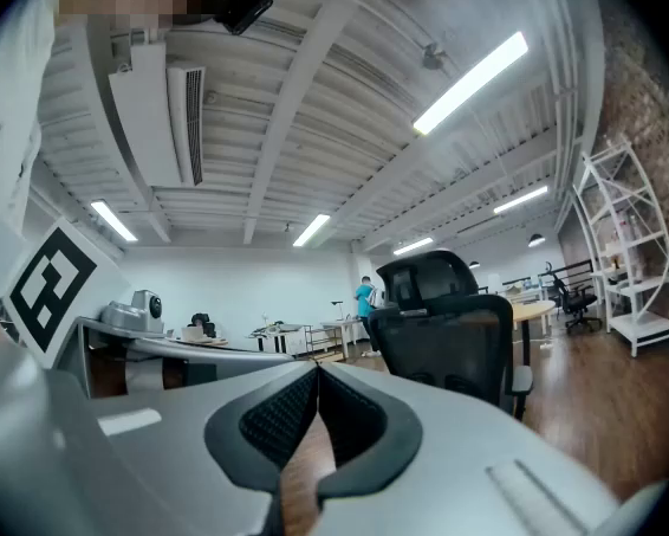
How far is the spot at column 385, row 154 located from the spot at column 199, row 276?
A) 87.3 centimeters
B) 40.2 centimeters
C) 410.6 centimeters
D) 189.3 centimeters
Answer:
C
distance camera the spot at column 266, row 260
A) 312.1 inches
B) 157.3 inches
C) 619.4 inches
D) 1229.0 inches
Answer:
B
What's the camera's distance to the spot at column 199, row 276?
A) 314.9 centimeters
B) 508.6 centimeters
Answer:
A
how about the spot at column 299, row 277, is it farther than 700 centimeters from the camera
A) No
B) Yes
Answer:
A
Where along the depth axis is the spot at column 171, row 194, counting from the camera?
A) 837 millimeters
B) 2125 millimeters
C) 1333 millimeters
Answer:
B
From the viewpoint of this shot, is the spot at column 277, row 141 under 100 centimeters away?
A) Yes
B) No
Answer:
B
